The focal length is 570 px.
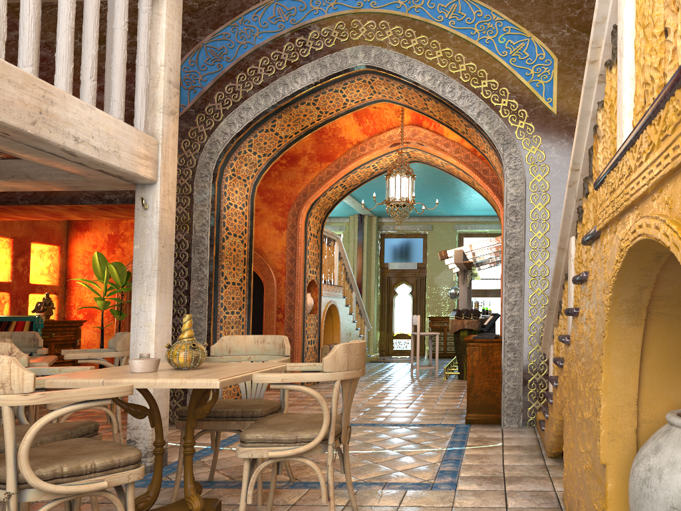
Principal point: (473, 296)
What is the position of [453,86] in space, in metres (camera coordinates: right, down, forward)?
(-0.32, -2.54, 6.86)

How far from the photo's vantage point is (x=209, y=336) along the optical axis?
6.96 meters

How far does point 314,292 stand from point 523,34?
20.9 feet

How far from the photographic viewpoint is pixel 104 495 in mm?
2667

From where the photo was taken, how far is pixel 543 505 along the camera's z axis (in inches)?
156

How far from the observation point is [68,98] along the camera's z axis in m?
3.84

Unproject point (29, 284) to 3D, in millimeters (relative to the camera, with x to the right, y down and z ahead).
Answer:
(-7557, -197, 9561)

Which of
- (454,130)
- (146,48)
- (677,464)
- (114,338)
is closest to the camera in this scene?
(677,464)

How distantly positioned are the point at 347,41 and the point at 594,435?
6.16 metres

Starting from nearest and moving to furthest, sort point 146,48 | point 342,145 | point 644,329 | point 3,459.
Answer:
point 644,329
point 3,459
point 146,48
point 342,145

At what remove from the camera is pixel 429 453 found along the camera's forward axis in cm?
546

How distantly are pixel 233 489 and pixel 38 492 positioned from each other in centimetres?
198

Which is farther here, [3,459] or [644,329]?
[3,459]

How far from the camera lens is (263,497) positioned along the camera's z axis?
4.15 metres

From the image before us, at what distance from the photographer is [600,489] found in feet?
8.54

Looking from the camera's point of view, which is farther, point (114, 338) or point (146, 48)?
point (114, 338)

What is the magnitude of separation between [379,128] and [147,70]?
5.56 meters

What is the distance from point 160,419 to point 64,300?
29.3 ft

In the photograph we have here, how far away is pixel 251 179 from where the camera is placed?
790 cm

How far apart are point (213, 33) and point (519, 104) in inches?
155

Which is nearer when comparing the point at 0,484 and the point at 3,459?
the point at 0,484

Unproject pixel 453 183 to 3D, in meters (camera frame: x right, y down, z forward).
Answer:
(-0.61, -2.67, 13.40)

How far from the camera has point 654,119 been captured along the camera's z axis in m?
1.72
